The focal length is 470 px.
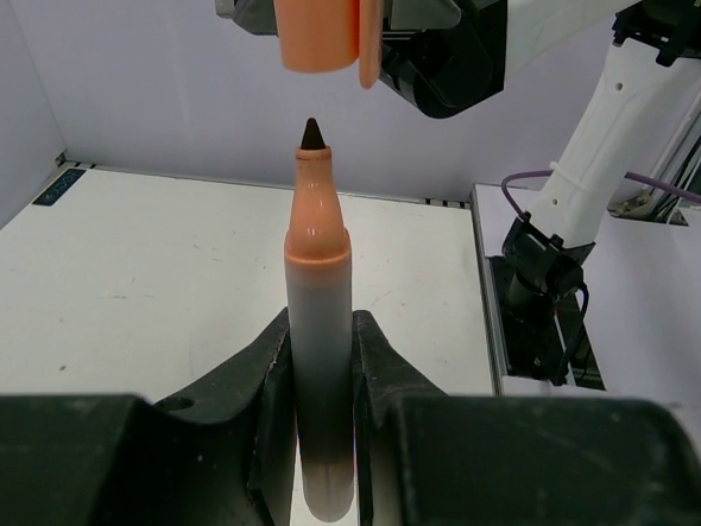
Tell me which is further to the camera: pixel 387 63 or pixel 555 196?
pixel 555 196

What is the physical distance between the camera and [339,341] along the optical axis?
0.111 m

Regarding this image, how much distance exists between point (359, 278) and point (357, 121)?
27.3 cm

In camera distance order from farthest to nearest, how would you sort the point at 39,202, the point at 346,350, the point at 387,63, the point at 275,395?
the point at 39,202 > the point at 387,63 > the point at 346,350 > the point at 275,395

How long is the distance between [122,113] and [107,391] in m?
0.507

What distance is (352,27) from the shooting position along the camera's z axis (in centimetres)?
8.2

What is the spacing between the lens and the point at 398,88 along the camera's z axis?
0.903 ft

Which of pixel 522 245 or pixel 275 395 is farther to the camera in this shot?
pixel 522 245

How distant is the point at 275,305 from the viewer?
59.7 cm

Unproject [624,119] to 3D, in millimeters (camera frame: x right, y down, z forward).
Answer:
(238, -125, 405)

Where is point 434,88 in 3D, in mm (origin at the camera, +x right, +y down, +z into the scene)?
(45, -94, 251)

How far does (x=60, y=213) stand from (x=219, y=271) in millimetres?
289

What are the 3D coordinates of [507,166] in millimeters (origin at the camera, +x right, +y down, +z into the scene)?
(263, -161, 784)

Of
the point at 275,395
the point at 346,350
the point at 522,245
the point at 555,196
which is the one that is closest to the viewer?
the point at 275,395

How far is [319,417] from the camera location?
4.64 inches

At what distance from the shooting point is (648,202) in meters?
0.780

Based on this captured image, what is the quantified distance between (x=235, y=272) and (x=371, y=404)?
58.3 centimetres

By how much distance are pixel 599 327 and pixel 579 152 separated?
0.886ft

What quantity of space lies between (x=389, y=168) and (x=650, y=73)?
18.12 inches

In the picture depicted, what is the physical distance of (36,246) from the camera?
64.8 centimetres

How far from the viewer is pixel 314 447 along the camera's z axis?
12.2cm

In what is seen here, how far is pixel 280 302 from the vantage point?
0.602 meters
